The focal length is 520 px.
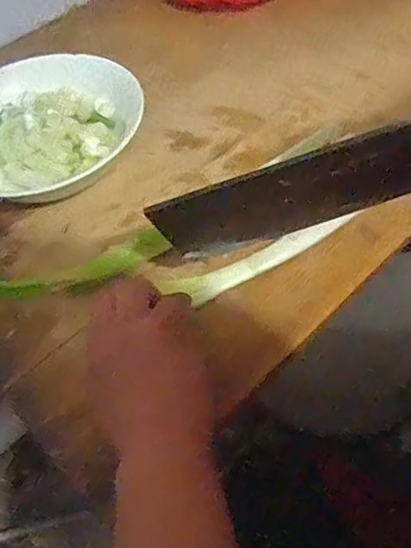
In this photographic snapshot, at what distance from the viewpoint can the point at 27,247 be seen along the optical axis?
0.490 m

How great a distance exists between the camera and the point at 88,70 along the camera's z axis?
0.564 metres

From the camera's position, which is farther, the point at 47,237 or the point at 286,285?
the point at 47,237

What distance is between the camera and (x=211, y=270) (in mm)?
454

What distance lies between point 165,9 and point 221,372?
56.2 centimetres

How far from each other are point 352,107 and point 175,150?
0.198 meters

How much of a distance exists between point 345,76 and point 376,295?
277mm

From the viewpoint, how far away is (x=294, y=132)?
562 millimetres

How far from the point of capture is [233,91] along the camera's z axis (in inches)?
23.72

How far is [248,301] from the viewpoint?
43.9cm

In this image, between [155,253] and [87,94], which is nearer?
[155,253]

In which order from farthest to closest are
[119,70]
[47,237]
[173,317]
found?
[119,70], [47,237], [173,317]

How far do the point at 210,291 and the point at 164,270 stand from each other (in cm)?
4.3

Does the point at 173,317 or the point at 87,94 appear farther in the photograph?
the point at 87,94

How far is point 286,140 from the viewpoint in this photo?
55.6cm

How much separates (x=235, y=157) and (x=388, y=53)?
24.1 centimetres

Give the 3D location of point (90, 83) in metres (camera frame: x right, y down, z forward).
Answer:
(-0.123, -0.205, 0.566)

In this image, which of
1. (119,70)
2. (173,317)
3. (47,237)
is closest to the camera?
(173,317)

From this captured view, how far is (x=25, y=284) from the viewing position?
44.3cm

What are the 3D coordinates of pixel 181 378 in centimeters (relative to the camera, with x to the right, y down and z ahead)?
(-1.8, 7.8, 39.0)

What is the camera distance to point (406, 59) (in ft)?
2.001

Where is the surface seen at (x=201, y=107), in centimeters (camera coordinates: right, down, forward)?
(-0.4, -18.9, 59.7)

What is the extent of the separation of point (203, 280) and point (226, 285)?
2.1cm
